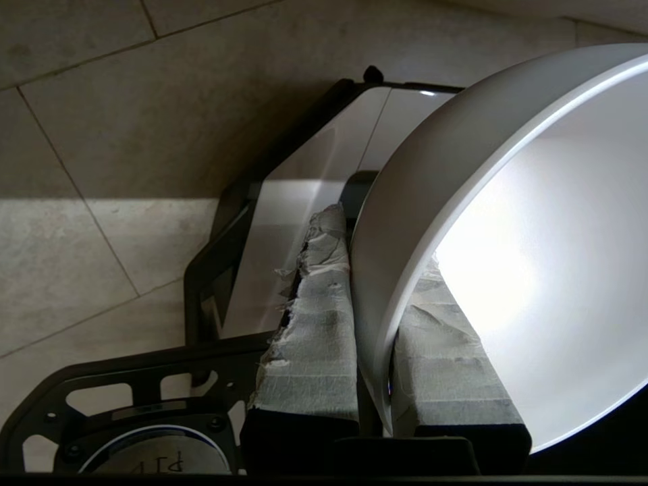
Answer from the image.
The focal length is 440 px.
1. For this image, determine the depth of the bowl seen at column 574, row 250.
~0.136 metres.
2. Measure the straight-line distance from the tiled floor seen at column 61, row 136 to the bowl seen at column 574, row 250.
~0.626 metres.
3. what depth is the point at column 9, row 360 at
~0.646 metres.
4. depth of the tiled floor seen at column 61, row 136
~0.575 metres.
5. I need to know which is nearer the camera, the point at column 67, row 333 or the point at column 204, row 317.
The point at column 204, row 317.
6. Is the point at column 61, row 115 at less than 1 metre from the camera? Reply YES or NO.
YES.
